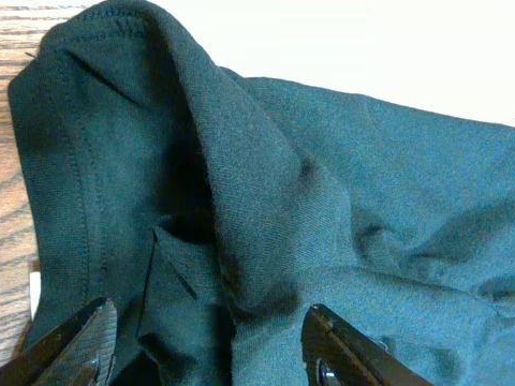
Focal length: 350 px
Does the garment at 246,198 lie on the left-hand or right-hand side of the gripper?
Should be right.
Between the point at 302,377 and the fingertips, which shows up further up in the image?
In the image, the fingertips appear further up.
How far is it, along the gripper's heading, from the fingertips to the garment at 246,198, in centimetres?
Approximately 4.3 centimetres.
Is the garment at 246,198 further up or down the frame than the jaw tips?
In the frame, the garment at 246,198 appears further up.
